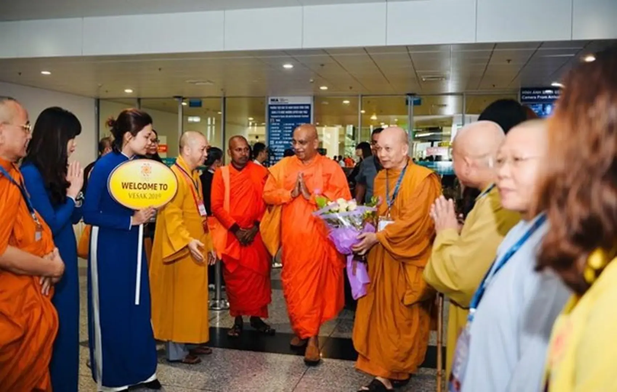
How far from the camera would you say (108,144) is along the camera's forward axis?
16.5ft

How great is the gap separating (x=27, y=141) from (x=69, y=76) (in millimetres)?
8030

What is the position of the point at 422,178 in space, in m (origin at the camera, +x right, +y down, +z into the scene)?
(0.71, -0.11, 3.21)

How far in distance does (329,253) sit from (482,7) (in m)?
3.99

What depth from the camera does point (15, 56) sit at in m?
7.83

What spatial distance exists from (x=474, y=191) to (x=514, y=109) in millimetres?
421

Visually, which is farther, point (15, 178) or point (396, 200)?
point (396, 200)

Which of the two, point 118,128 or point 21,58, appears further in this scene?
point 21,58

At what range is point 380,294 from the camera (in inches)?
132

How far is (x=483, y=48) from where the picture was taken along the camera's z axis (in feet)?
22.1

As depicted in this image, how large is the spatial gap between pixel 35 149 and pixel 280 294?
12.6 ft

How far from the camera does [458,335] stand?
1776 millimetres

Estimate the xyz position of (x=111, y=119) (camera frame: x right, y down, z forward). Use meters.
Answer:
(-1.30, -0.50, 3.43)

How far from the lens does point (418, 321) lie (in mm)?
3260

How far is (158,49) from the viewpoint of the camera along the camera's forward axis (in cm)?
725

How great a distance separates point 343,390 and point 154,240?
167cm

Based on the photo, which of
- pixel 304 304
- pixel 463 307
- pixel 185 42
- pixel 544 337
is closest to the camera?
pixel 544 337

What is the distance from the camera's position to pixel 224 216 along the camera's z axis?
457 centimetres

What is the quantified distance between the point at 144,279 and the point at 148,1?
4689 mm

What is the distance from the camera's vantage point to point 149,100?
12.7m

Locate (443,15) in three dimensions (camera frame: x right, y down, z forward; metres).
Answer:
(1.65, -2.20, 6.34)

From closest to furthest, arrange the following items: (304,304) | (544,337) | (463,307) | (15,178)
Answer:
1. (544,337)
2. (463,307)
3. (15,178)
4. (304,304)
